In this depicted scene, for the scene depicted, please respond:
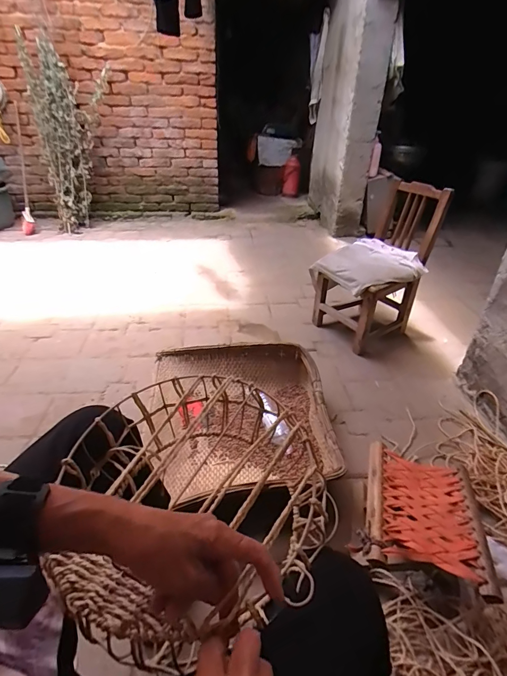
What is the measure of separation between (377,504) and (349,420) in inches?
18.79

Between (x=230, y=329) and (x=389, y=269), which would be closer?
(x=389, y=269)

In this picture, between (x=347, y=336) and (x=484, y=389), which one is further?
(x=347, y=336)

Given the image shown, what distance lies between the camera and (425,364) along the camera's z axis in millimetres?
1551

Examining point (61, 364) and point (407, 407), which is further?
point (61, 364)

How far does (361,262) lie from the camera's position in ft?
5.05

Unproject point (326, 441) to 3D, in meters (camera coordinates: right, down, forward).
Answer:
(0.198, 0.282, 1.000)

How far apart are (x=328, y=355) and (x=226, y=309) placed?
0.57 meters

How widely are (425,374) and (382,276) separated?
17.05 inches

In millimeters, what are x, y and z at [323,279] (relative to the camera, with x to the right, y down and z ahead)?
(309, -255, 1615)

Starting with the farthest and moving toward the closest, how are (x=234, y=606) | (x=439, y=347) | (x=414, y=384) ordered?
(x=439, y=347), (x=414, y=384), (x=234, y=606)

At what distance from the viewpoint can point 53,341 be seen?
61.92 inches

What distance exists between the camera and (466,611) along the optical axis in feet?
2.29

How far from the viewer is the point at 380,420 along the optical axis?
1.25 metres

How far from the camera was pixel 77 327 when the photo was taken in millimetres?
1667

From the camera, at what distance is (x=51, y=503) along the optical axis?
27.5cm

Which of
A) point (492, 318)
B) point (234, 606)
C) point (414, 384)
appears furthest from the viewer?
point (414, 384)

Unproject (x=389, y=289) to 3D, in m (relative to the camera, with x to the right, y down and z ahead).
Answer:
(0.528, -0.186, 1.428)

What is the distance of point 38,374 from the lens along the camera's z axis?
1.39 meters

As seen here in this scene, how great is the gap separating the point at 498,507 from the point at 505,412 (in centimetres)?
35.5

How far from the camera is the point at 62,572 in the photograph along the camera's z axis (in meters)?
0.34

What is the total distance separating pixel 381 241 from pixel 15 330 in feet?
5.61

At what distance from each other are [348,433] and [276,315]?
2.631 feet
